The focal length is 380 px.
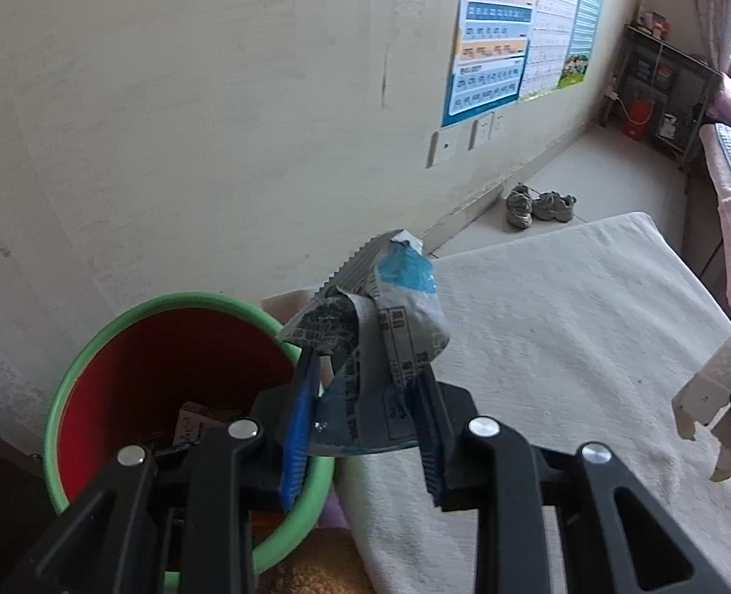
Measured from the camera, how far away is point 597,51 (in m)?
1.25

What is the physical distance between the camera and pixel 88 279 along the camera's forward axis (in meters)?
0.38

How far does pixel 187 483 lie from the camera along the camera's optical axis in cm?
6.9

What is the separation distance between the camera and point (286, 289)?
2.281 feet

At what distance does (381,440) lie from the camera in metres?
0.11

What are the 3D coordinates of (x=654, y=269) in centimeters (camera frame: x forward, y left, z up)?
(41.2, -40.0, 2.7)

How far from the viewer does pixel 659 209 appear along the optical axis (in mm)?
1340

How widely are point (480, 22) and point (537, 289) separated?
0.59 metres

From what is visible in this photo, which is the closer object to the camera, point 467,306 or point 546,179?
point 467,306

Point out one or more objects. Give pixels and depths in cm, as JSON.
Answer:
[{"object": "crumpled wrapper", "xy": [374, 331], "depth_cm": 11.1}, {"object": "bucket", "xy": [80, 368], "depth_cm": 26.2}]

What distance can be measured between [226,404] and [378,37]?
54.6 cm

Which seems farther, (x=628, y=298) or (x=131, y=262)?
(x=131, y=262)

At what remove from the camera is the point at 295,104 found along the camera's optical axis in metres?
0.46

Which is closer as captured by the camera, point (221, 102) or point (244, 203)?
point (221, 102)

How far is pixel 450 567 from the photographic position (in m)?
0.21

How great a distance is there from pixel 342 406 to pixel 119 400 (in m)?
0.32

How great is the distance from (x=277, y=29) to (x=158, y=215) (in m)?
0.27

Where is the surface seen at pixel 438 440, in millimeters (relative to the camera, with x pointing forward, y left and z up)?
(82, -17, -33)
